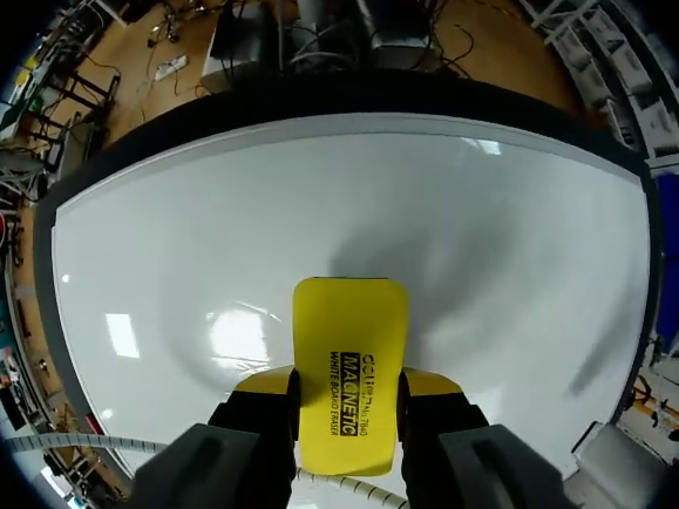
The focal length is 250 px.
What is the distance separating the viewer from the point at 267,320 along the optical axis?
0.506 ft

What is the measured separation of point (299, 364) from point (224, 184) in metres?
0.126

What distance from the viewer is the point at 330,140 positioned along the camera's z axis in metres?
0.150

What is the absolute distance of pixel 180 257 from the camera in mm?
154

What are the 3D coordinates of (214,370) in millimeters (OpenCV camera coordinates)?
(-97, 87, 156)

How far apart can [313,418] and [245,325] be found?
88 mm

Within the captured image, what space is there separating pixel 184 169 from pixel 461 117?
0.688ft

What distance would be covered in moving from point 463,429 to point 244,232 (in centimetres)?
15.5

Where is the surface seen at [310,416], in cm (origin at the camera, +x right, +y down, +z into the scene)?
(-1.3, 6.8, 8.7)

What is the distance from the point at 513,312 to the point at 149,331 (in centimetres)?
29.5

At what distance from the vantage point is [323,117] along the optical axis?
14.9cm

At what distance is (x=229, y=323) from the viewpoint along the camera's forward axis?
0.155 meters

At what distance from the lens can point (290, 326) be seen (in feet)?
0.506

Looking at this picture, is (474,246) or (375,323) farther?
(474,246)

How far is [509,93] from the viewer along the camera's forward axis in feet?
0.498

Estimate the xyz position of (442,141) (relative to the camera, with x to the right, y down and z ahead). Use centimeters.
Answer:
(7.1, -8.0, 14.9)

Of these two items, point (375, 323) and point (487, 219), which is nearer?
point (375, 323)

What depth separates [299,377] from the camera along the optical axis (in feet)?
0.296

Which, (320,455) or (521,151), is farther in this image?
(521,151)

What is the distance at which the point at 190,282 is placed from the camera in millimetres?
154

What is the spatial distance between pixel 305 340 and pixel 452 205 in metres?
0.125
